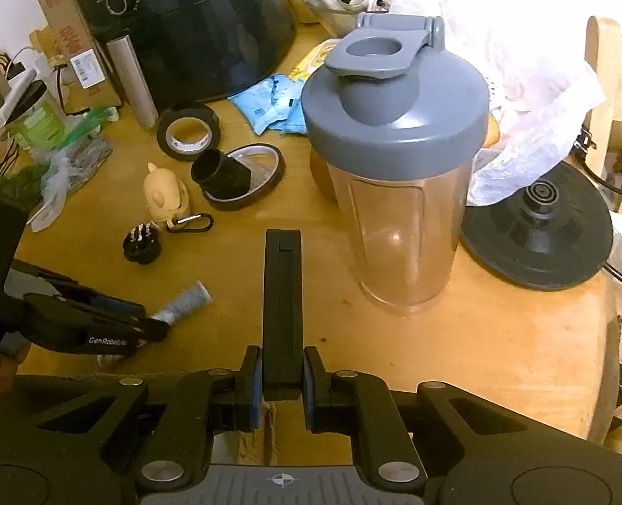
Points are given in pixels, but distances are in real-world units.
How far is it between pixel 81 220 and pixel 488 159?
0.46m

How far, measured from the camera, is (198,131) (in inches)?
18.97

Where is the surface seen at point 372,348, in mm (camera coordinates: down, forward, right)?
(70, 291, 46)

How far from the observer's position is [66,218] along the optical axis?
46.1cm

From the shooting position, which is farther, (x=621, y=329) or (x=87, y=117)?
(x=87, y=117)

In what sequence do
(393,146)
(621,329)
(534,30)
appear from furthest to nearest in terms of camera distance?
(534,30), (621,329), (393,146)

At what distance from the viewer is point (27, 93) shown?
1.639 ft

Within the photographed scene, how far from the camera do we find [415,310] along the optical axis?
0.980 feet

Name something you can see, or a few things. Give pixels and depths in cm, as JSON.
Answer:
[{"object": "black bar", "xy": [283, 295], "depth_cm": 14.0}]

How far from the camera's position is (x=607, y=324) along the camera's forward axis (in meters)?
0.26

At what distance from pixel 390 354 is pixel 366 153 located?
17.1 cm

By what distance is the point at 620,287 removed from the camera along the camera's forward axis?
0.908 feet

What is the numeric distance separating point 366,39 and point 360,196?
0.260 ft

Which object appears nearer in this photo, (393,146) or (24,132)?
(393,146)

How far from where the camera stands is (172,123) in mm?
416

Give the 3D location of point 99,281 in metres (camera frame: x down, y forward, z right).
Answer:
(0.030, 0.384, -0.223)

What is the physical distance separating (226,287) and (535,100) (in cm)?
34.2

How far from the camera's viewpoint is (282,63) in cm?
56.1
